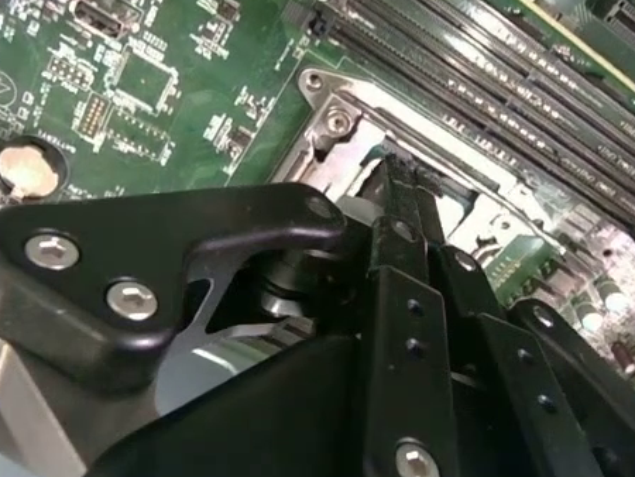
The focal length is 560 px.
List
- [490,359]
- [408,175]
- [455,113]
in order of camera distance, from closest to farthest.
1. [490,359]
2. [408,175]
3. [455,113]

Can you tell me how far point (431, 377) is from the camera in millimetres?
78

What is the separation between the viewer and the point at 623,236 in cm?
19.8

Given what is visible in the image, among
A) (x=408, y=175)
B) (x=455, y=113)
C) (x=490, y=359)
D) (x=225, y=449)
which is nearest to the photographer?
(x=225, y=449)

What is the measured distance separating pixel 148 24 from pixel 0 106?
6.0 centimetres

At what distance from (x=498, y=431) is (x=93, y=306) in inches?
2.27

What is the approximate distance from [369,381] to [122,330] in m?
0.031

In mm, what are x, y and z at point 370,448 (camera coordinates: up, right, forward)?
(-23, 6, 63)

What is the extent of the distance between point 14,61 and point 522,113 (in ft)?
0.529

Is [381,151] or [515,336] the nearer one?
[515,336]

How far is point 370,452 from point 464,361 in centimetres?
4.1

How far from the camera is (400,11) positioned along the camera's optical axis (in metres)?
0.159

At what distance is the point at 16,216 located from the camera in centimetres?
7.5

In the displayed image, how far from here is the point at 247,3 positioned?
0.164 m

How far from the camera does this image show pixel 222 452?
0.207 feet

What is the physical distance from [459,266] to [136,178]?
0.126 meters

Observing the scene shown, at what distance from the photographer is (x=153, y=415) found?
0.234 feet

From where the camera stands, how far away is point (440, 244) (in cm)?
12.8

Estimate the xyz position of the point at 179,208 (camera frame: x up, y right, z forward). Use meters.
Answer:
(0.005, -0.022, 0.092)

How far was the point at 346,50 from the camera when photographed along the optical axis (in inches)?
6.67

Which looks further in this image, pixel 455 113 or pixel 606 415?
pixel 455 113

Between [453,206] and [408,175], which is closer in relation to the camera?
[408,175]

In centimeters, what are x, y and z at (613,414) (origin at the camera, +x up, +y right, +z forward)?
(-3.1, 5.1, 9.4)
